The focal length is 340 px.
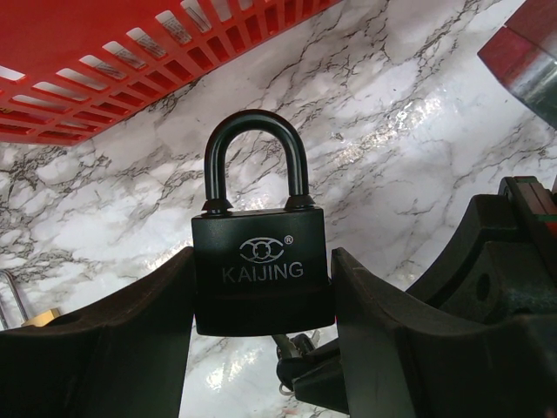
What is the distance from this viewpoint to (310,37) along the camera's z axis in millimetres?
278

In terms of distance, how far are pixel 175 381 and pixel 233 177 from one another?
0.196 m

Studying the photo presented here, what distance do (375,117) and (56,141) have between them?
248 millimetres

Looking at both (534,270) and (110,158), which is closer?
(534,270)

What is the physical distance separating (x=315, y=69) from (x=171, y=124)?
0.423 ft

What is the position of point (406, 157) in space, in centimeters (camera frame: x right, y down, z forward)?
(10.1, -4.5, 27.3)

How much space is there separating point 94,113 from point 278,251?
0.636 ft

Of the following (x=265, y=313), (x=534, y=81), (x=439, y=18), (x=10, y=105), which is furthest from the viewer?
(x=439, y=18)

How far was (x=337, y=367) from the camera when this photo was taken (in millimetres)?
148

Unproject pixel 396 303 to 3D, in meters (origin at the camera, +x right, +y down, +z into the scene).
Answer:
(0.029, 0.023, 0.085)

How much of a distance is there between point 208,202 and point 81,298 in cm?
22.9

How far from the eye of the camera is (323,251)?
0.133 meters

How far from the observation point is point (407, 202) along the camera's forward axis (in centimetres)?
27.3

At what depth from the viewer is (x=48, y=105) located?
0.209 m

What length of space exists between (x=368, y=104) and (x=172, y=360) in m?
0.240

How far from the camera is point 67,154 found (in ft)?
0.971

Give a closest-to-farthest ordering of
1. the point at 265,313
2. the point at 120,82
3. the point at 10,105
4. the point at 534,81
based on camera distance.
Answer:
the point at 534,81 < the point at 265,313 < the point at 10,105 < the point at 120,82

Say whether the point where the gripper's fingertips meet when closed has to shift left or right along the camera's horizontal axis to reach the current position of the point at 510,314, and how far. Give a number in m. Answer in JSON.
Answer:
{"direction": "right", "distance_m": 0.063}

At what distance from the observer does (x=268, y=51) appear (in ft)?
0.922

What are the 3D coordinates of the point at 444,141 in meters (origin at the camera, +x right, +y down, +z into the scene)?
(0.130, -0.057, 0.270)

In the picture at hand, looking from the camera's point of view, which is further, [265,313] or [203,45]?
[203,45]

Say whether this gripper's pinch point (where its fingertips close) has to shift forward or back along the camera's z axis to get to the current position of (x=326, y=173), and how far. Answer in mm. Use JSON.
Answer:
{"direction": "forward", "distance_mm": 129}

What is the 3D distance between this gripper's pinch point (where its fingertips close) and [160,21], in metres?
0.140

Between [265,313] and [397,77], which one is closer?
[265,313]

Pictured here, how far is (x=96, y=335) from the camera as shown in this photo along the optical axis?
6.3 cm

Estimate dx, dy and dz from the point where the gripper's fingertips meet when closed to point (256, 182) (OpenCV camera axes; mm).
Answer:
(-14, -44, 134)

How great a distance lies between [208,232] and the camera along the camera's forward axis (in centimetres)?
13.0
